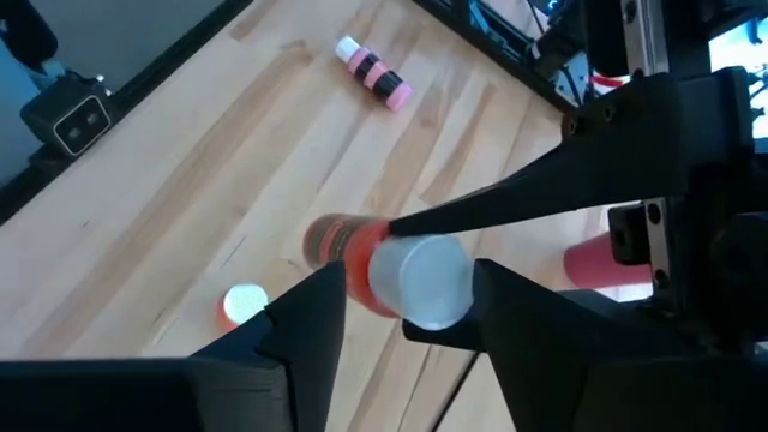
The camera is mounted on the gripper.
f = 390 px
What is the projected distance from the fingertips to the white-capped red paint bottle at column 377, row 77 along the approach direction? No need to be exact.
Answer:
approximately 38 centimeters
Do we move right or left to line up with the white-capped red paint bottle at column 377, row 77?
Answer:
left
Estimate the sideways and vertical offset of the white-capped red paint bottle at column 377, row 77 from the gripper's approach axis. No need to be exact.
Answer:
2 centimeters to the left / 4 centimeters up
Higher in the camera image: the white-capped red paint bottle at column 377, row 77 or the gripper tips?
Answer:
the white-capped red paint bottle at column 377, row 77
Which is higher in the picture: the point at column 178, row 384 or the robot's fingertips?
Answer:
the robot's fingertips
